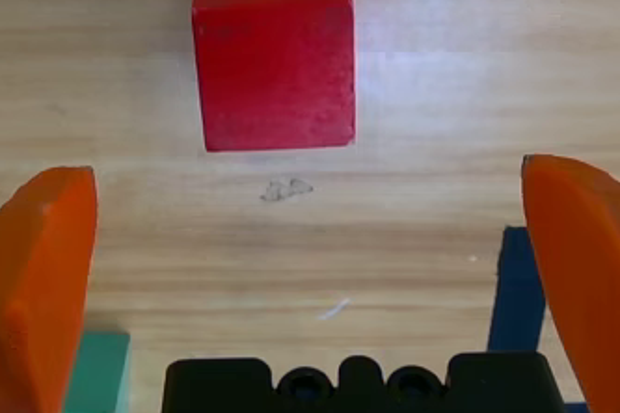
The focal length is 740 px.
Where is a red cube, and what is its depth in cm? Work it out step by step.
Position in the image: (272, 28)
Opposite edges: (198, 62), (352, 55)
Span in the image = sqrt((352 - 198)^2 + (62 - 55)^2) = 154 px
Real span: about 3.9 cm
Depth = focal length * real span / span in the image = 740 * 3.9 / 154 = 18.7 cm
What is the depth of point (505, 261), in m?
0.261
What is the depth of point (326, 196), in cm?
24.7
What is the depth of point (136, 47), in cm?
22.4
